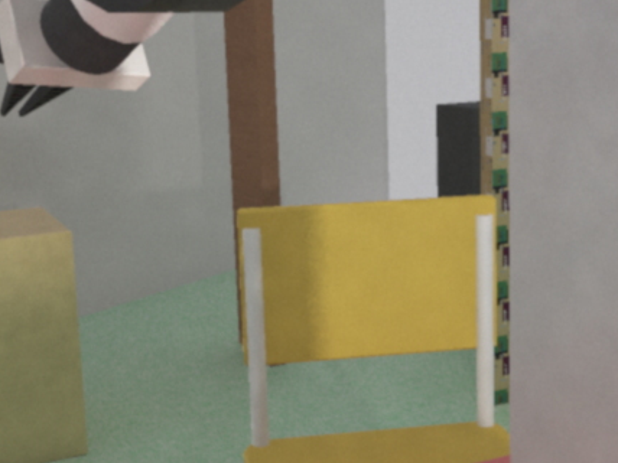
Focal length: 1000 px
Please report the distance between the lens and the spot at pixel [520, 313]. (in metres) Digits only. 0.37
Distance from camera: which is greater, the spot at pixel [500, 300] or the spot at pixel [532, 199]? spot at pixel [500, 300]
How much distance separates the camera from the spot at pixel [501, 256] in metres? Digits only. 2.90
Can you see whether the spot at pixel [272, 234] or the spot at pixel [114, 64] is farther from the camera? spot at pixel [272, 234]
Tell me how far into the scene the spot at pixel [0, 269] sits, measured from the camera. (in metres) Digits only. 2.57
